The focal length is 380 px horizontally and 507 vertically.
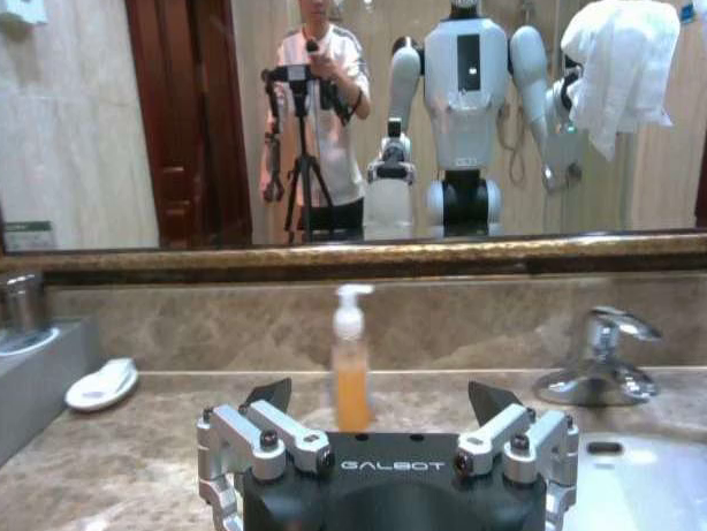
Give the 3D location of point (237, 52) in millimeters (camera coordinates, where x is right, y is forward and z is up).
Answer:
(-573, 1872, 792)

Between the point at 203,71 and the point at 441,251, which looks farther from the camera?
the point at 203,71

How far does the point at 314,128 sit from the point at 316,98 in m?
0.074

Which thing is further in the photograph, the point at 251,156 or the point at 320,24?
the point at 251,156

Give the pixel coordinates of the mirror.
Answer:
(126, 126)

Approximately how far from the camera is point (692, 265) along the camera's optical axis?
0.463m

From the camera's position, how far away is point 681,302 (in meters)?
0.485

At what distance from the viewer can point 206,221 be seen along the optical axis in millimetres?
1962

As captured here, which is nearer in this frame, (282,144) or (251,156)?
(282,144)

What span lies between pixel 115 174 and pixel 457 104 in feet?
3.115

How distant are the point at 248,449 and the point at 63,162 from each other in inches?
40.49

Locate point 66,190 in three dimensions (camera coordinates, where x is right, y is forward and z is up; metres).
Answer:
(-0.684, 0.904, 0.133)

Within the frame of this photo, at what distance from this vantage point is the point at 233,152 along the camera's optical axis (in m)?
1.898

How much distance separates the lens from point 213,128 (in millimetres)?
1879

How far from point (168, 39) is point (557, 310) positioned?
6.246ft

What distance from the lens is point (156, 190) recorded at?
4.027ft

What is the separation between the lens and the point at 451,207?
100.8cm

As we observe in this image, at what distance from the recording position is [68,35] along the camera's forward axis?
927 millimetres
